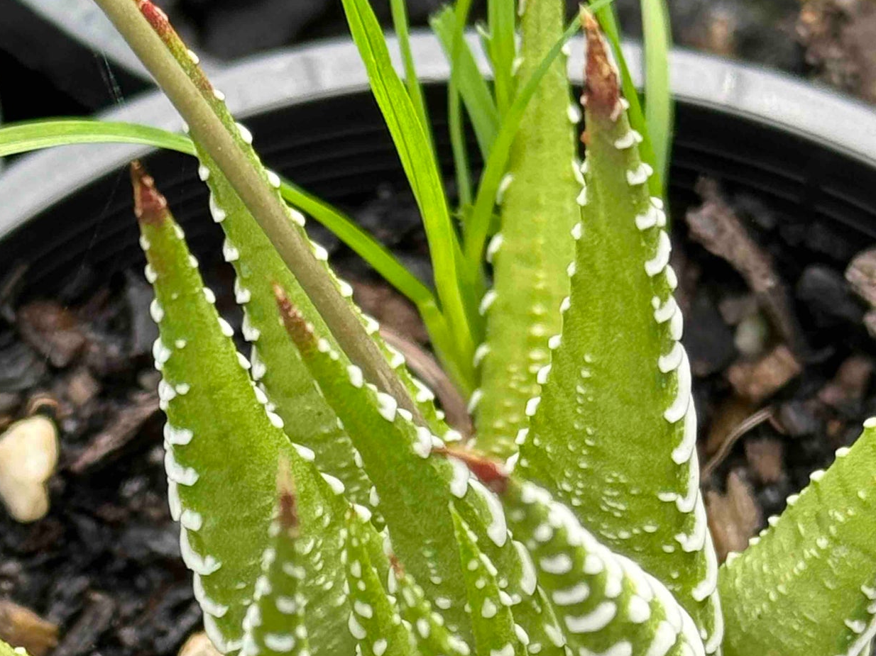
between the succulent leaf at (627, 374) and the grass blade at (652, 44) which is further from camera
The grass blade
